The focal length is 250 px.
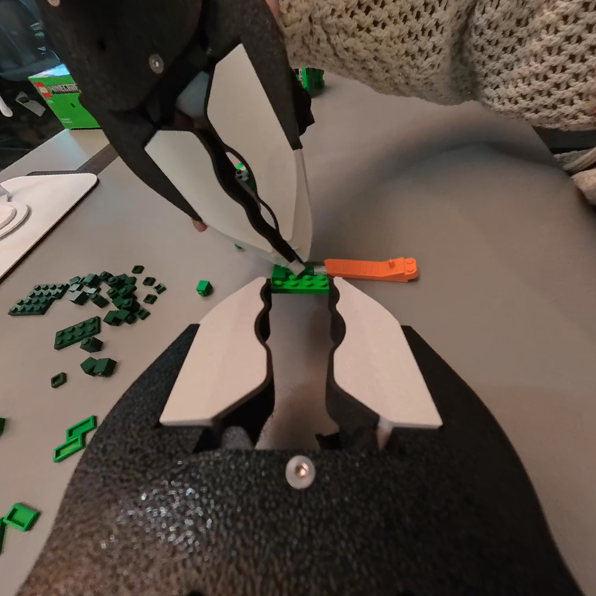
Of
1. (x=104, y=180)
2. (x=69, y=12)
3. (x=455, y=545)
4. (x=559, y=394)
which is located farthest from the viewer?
(x=104, y=180)

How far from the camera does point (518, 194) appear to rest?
0.24 meters

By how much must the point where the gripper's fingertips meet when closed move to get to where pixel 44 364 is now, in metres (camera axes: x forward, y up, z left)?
(0.044, -0.059, 0.191)

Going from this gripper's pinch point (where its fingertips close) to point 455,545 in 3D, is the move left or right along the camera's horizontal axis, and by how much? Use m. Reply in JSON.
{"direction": "right", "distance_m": 0.026}

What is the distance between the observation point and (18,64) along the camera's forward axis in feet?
7.42

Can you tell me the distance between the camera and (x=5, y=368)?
0.19 metres

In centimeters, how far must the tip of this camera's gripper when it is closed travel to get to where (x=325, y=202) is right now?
15.4

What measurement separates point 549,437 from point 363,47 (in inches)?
10.85

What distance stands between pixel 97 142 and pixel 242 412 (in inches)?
22.26

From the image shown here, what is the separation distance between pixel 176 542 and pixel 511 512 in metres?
0.06

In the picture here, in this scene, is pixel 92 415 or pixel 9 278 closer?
pixel 92 415

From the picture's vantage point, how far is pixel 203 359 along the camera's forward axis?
3.10 inches

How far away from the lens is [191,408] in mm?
65

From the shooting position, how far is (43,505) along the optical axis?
0.14m

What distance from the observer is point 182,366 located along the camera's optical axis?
76mm

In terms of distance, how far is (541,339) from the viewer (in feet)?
0.52

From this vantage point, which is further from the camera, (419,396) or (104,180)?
(104,180)

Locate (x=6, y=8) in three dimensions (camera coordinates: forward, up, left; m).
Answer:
(2.181, 2.527, 2.546)

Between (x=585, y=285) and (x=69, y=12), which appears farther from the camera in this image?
(x=585, y=285)

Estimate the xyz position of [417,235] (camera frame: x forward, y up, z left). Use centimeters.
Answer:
(22.3, 5.5, -10.6)

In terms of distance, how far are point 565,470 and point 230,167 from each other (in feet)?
0.75

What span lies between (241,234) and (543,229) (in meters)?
0.25

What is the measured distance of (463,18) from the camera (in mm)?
183

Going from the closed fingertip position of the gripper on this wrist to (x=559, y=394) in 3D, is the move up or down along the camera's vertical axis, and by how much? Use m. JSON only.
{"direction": "down", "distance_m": 0.064}

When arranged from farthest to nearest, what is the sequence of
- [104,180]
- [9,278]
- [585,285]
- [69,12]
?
[104,180], [9,278], [585,285], [69,12]

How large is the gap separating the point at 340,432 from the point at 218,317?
9.8cm

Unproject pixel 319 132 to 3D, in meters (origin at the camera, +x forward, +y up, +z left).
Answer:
(0.358, 0.237, -0.031)
